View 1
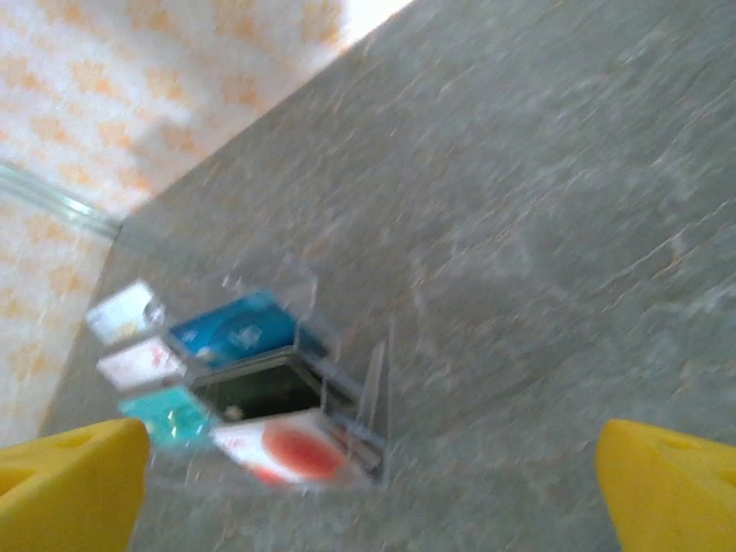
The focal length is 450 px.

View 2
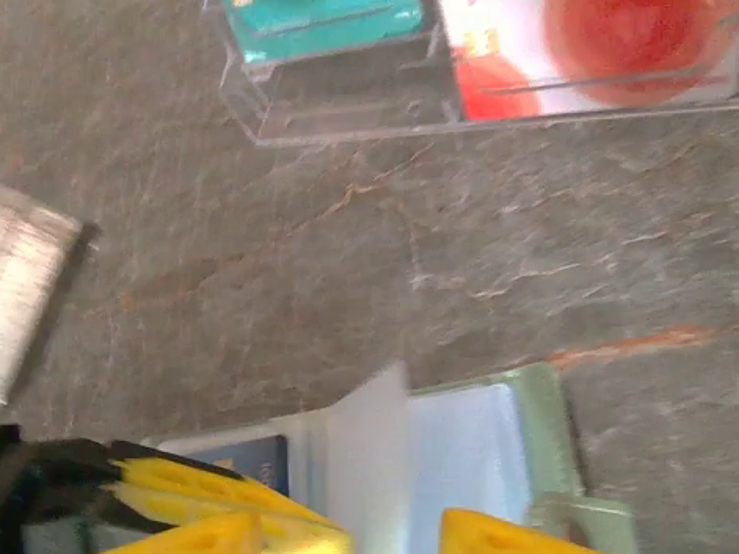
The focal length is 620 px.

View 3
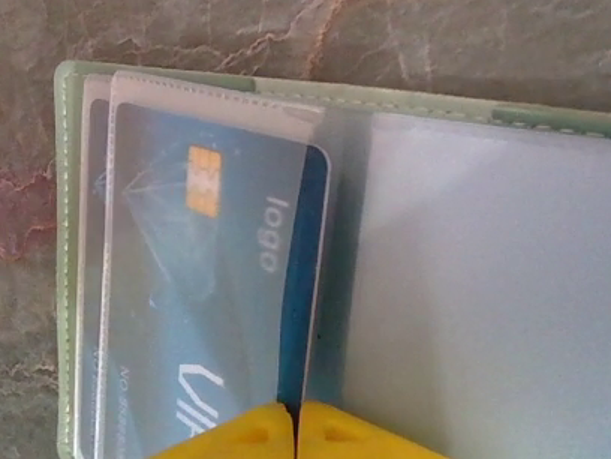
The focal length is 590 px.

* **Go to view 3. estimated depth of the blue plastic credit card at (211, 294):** 11 cm.
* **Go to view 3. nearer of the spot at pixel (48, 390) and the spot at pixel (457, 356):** The spot at pixel (457, 356).
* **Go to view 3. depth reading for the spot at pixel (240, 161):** 10 cm.
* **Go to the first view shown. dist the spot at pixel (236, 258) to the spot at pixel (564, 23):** 34 cm.
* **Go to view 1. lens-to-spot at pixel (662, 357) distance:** 18 cm.
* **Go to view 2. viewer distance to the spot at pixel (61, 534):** 12 cm.
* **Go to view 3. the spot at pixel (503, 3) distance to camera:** 8 cm.
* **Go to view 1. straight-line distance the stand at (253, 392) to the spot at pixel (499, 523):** 14 cm.
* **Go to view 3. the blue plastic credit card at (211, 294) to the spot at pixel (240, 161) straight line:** 3 cm.
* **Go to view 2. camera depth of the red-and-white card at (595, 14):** 19 cm.
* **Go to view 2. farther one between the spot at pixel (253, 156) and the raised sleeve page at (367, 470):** The spot at pixel (253, 156).
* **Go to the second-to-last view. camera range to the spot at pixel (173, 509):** 13 cm.
